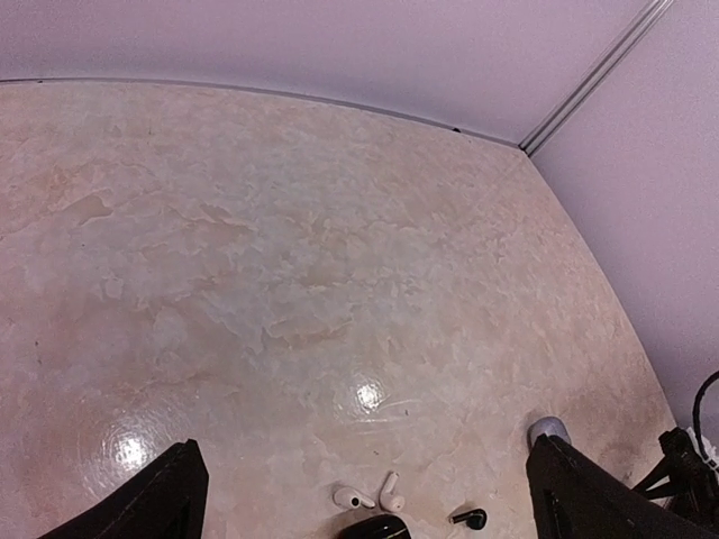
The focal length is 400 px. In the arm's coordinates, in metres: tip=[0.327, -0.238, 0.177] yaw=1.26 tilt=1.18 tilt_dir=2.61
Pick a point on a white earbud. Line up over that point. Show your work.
White earbud: at (348, 496)
Going straight down, the gripper lands at: (242, 502)
Gap right in the picture ≈ 0.072 m
Gap up in the picture ≈ 0.009 m
Picture right, in the arm's axes = (cos(yaw), sin(yaw)) = (cos(1.26), sin(1.26)) = (0.306, 0.952)
Picture up, in the arm's axes = (-sin(yaw), cos(yaw)) = (-0.952, 0.306)
Move = gap right × picture right + gap up × picture up = 0.072 × (0.306, 0.952) + 0.009 × (-0.952, 0.306) = (0.013, 0.071) m
New position = tip + move = (0.327, -0.238) + (0.013, 0.071) = (0.340, -0.167) m
Distance to move = √(0.013² + 0.071²) = 0.072 m
Lined up before moving (within 0.02 m)? 0.072 ≥ 0.02, so no
